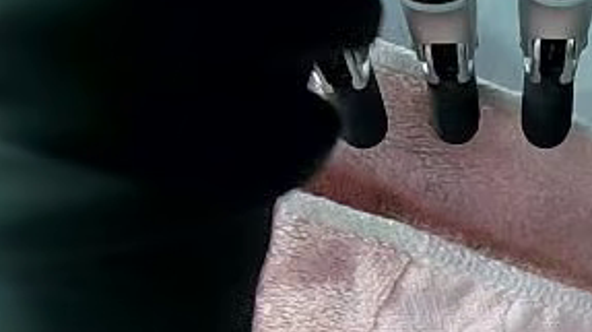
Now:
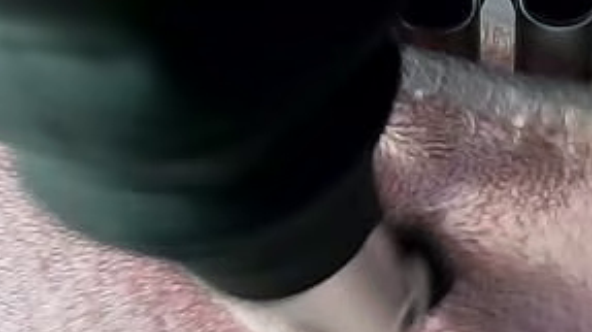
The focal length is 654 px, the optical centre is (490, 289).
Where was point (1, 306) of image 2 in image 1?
out of view
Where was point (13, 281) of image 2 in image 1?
out of view
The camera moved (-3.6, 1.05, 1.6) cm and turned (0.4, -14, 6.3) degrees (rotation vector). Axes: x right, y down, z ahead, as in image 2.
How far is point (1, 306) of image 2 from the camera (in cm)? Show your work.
Match in image 1: out of view, so can't triangulate
Estimated depth ≈ 11.2 cm
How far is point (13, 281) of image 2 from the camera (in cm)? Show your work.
Match in image 1: out of view, so can't triangulate
Estimated depth ≈ 11.1 cm
